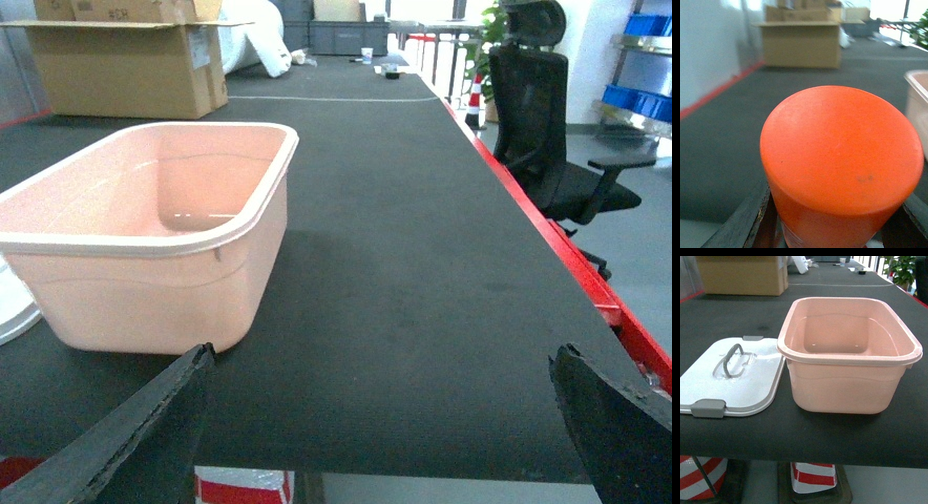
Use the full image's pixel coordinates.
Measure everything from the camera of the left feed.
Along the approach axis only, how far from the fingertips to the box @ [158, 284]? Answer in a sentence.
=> Depth-wise, along the approach, the box @ [158, 284] lies in front of the fingers by 20.2 centimeters.
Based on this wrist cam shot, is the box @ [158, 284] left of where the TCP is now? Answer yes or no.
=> yes
